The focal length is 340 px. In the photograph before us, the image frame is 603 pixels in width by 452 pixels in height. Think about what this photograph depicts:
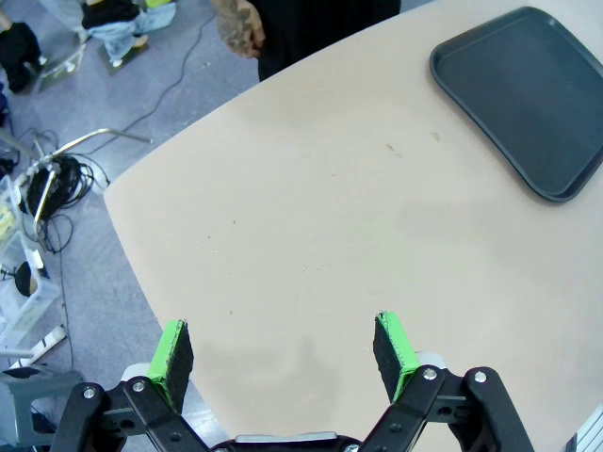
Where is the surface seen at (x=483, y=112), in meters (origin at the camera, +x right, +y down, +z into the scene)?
(0.233, -0.149, 0.359)

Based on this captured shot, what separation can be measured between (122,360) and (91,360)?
0.195 meters

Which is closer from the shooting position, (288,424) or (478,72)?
(288,424)

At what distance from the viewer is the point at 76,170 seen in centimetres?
103.2

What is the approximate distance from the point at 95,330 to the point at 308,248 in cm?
146.0

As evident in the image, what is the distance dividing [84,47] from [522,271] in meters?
2.698

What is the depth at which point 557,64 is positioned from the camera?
1.157ft

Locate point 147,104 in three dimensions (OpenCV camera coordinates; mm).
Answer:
(-769, -670, 1592)

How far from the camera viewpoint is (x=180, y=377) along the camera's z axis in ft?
0.370

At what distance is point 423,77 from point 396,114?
0.243 feet

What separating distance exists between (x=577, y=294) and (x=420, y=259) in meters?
0.204

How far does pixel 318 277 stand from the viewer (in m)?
0.341

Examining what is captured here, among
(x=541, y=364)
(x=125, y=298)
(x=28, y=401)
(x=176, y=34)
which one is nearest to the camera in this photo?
(x=541, y=364)

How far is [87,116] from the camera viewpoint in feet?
5.422

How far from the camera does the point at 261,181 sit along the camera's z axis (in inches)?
14.82

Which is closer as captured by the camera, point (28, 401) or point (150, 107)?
point (28, 401)

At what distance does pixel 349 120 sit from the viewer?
38.1 cm

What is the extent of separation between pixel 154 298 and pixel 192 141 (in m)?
0.196

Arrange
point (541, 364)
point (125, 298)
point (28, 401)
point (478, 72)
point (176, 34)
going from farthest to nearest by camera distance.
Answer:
point (176, 34), point (125, 298), point (28, 401), point (478, 72), point (541, 364)

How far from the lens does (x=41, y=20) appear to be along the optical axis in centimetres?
216.1

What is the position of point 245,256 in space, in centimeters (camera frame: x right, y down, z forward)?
(-5.2, 2.5, 35.7)

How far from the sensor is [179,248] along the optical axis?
0.370 m

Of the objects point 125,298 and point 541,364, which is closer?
point 541,364
